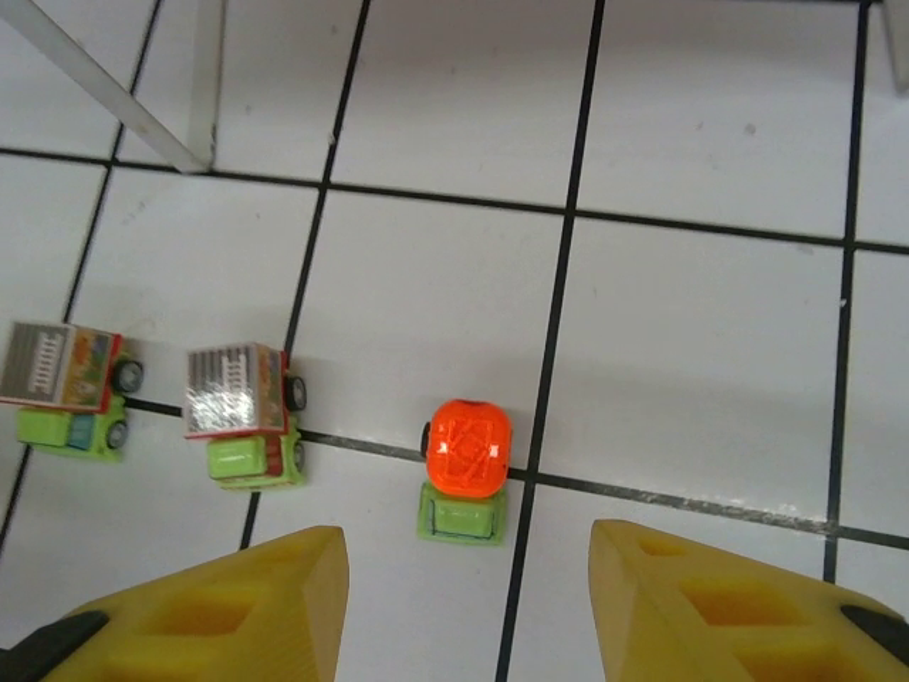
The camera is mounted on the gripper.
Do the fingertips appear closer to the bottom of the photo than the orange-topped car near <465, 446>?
Yes.
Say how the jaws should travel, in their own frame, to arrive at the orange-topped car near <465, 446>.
Right by 0.001 meters; down by 0.030 meters; forward by 0.070 meters.
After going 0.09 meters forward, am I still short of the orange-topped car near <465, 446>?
No.
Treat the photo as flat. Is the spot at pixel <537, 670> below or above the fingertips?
Below.
